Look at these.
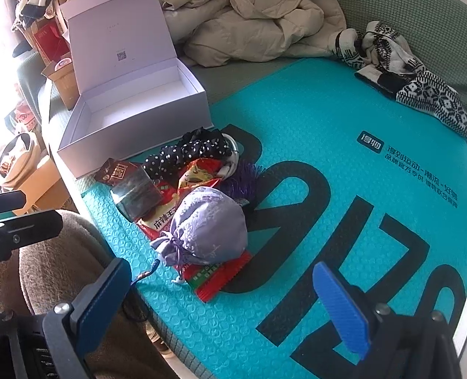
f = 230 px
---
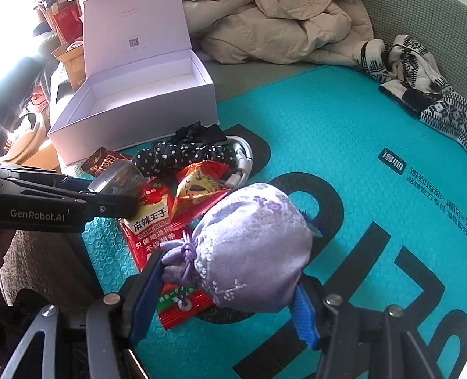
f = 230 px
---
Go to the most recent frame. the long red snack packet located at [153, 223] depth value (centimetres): 18.3
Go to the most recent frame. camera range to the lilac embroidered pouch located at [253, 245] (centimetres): 9.3
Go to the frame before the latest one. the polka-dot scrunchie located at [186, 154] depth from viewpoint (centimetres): 23.8
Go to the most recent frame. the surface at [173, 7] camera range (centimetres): 34.9
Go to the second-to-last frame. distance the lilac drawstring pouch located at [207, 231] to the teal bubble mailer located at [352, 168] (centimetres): 19.6
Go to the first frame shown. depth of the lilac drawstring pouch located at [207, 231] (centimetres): 16.7
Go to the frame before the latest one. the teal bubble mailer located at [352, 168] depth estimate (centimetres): 25.2
